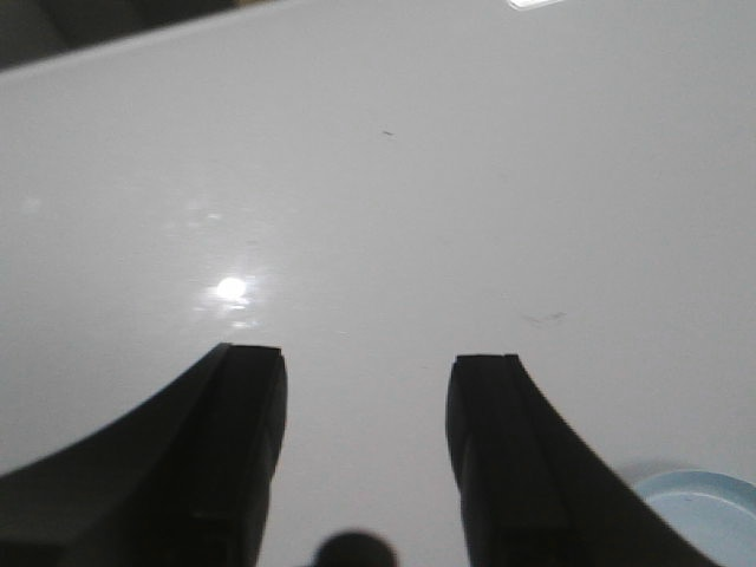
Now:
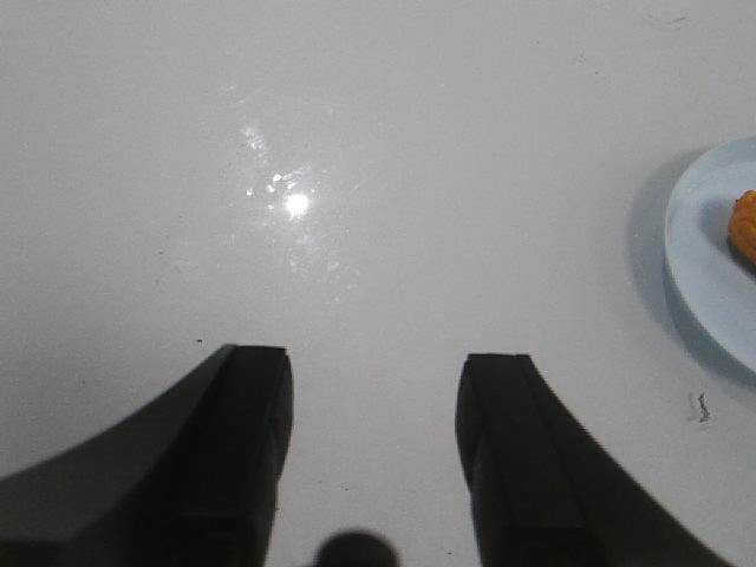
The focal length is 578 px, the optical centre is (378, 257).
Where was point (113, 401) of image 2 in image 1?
out of view
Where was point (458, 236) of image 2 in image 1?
out of view
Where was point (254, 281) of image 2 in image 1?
out of view
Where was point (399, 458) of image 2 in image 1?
out of view
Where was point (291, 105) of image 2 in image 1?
hidden
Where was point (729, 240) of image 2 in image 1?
out of view
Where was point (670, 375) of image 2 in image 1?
out of view
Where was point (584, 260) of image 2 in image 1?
out of view
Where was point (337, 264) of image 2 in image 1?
out of view
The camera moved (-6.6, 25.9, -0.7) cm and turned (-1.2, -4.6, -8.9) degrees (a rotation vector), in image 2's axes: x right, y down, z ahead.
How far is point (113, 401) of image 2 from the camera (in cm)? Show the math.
In image 1: out of view, so can't triangulate
Depth by eye: about 36.2 cm
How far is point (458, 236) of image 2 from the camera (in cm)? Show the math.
In image 1: out of view, so can't triangulate
Depth by eye: about 40.3 cm
